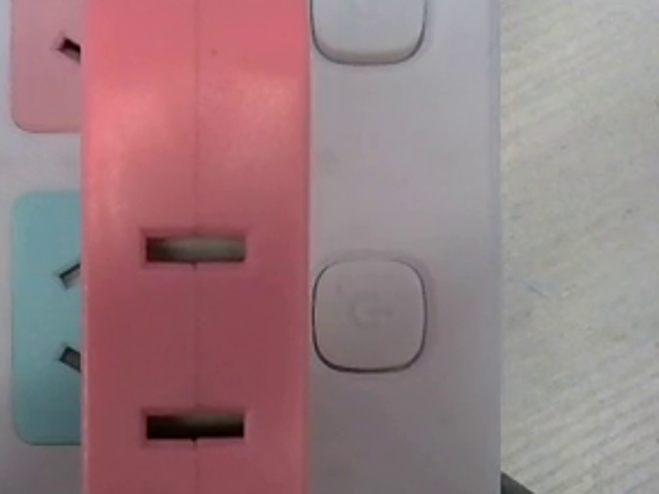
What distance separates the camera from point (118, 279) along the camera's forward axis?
88mm

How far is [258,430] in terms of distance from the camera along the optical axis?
8.8cm

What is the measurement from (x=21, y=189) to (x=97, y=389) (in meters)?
0.04

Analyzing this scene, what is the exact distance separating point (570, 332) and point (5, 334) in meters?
0.09

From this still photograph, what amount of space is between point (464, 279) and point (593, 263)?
0.123 feet

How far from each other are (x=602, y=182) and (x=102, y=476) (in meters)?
0.10

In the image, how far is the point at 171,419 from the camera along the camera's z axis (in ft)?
0.29

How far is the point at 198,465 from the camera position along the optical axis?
3.42 inches

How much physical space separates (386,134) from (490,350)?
1.22 inches

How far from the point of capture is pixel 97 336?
3.41 inches

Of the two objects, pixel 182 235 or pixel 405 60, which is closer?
pixel 182 235

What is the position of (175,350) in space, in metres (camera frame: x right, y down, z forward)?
(-0.015, 0.010, 0.088)

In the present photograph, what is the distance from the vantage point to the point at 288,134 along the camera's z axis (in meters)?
0.09

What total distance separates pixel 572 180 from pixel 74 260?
0.08m

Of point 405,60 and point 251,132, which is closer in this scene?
point 251,132

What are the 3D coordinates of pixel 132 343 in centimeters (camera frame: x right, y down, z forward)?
(-2.0, 1.0, 8.8)

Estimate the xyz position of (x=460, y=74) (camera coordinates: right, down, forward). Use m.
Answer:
(0.017, -0.022, 0.120)

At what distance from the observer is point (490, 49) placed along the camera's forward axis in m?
0.12

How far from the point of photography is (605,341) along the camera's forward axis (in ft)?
0.47

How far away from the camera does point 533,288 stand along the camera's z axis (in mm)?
145
